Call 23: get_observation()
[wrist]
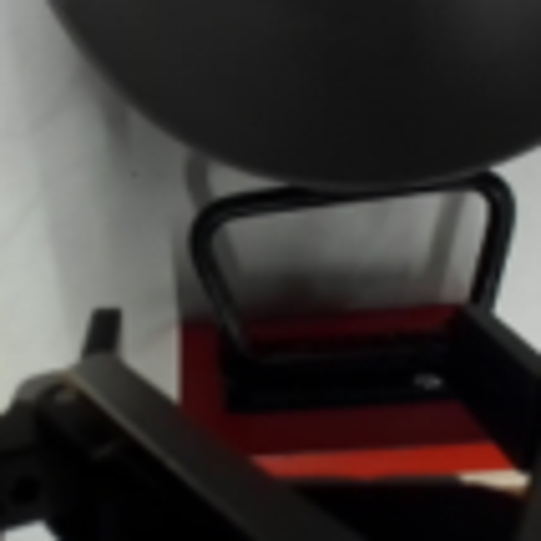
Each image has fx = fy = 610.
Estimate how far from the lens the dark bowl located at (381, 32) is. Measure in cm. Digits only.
20

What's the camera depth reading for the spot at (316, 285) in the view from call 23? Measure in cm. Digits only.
25

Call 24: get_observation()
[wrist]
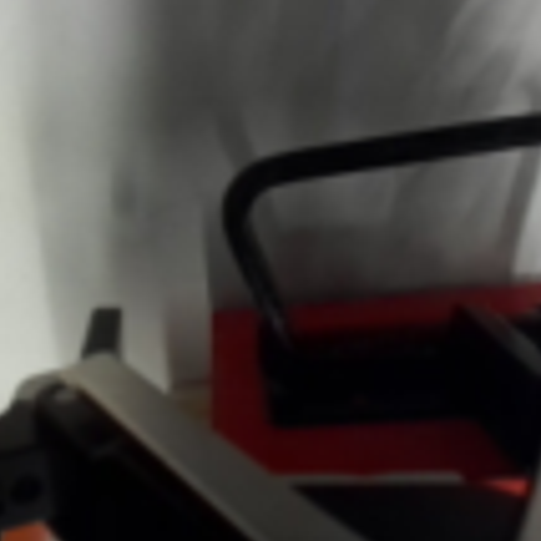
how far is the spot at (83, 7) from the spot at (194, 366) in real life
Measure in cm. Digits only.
13

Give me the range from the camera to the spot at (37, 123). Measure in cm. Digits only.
19

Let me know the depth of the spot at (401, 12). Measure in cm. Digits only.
19

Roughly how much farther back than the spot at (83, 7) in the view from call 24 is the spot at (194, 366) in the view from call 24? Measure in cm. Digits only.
6

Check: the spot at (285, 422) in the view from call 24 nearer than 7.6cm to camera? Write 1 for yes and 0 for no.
0

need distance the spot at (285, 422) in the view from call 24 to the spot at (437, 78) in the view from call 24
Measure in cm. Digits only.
12

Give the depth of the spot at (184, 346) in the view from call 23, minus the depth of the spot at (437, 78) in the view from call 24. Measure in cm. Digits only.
4

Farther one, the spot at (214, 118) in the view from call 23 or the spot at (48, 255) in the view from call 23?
spot at (48, 255) in the view from call 23

